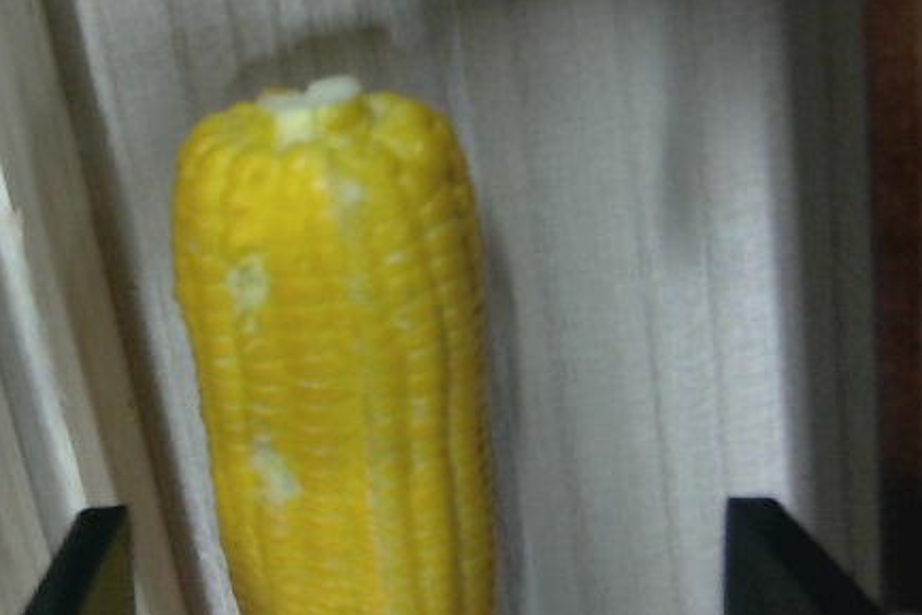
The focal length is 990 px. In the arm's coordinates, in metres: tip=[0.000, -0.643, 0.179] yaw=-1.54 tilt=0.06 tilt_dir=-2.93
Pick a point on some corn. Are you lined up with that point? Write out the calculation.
Corn: at (326, 243)
Going straight down, the gripper lands at: (421, 526)
Offset right in the picture ≈ -0.013 m
Offset up in the picture ≈ 0.049 m
Picture right, in the arm's axes = (cos(yaw), sin(yaw)) = (cos(-1.54), sin(-1.54)) = (0.031, -1.000)
Picture up, in the arm's axes = (-sin(yaw), cos(yaw)) = (1.000, 0.031)
Move = offset right × picture right + offset up × picture up = -0.013 × (0.031, -1.000) + 0.049 × (1.000, 0.031) = (0.049, 0.015) m
New position = tip + move = (0.000, -0.643) + (0.049, 0.015) = (0.049, -0.628) m
Distance to move = √(0.049² + 0.015²) = 0.051 m
Lined up (within 0.02 m)? 0.051 ≥ 0.02, so no
